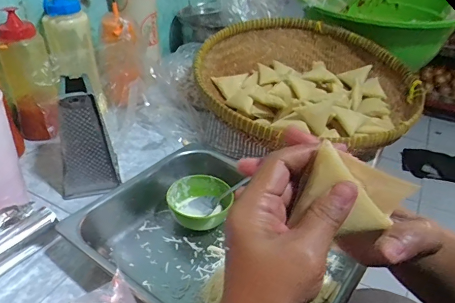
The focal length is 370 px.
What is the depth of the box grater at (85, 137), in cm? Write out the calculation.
Opposite edges: (83, 75), (92, 195)
True span ~ 18.5 cm
Span in pixels = sqrt((92 - 83)**2 + (195 - 75)**2) = 120 px
Depth = focal length * true span / span in pixels = 370 * 18.5 / 120 = 57.0 cm
